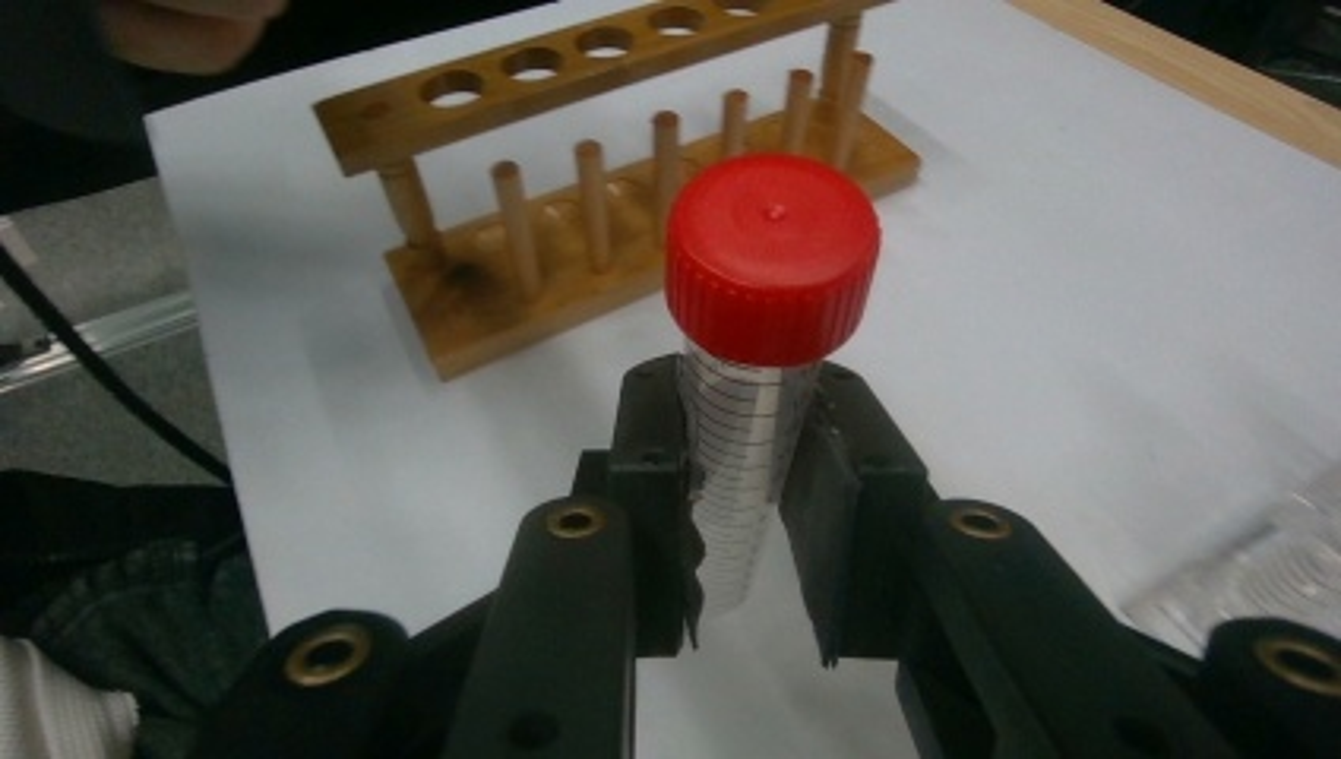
**To bring the wooden tube rack at pixel 504,276 to the red cap at pixel 776,226, is the motion to the right or to the left in the image?**
Right

**If the gripper fingers can only open to 8 mm, is the red cap at pixel 776,226 too wide to fit between them? Answer yes or no.**
Yes

**camera-relative depth of the wooden tube rack at pixel 504,276 versus the red cap at pixel 776,226: closer or farther?**
Farther

